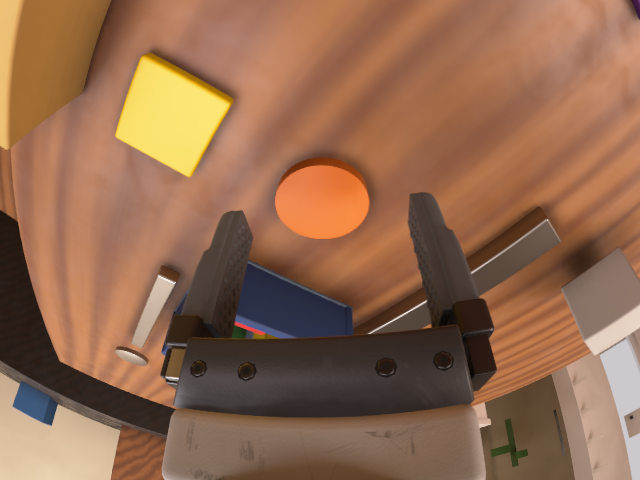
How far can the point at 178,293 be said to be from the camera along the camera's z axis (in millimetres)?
243

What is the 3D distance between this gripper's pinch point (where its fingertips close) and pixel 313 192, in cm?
2.9

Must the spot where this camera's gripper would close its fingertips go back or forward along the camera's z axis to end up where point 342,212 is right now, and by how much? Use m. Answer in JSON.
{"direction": "forward", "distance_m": 0.034}

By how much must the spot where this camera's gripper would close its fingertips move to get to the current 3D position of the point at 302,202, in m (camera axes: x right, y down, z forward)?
(-0.012, -0.009, 0.030)

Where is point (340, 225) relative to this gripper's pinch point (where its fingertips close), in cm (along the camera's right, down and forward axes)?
(0.8, 0.2, 4.1)

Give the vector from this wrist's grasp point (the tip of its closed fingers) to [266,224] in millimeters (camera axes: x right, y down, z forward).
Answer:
(-35, 1, 55)

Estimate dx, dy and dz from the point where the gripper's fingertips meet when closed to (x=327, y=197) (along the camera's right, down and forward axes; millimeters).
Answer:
(1, -12, 27)

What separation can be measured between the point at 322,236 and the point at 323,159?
0.156ft

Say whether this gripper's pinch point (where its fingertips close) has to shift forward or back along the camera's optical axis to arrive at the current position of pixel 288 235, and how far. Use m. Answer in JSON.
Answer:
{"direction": "forward", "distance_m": 0.061}

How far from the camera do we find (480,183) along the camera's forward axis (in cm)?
15.8

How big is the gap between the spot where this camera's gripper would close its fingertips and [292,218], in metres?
0.042

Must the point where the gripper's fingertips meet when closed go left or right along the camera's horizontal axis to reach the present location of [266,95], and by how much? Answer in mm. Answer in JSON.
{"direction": "left", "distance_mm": 27}

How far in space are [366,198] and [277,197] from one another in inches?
1.83

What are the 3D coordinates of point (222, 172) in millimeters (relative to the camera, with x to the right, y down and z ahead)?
(-53, -36, 158)

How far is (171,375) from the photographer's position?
7.5 cm

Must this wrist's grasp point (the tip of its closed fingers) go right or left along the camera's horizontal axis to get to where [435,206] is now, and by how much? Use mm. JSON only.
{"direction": "right", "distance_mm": 41}

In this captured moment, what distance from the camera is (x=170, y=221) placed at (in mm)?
184

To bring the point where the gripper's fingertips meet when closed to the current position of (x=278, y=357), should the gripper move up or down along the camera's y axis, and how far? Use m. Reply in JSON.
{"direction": "down", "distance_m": 0.037}

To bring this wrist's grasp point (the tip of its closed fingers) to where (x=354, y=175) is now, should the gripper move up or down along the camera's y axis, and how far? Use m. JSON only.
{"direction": "up", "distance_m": 0.022}

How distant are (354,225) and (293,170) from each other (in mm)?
47
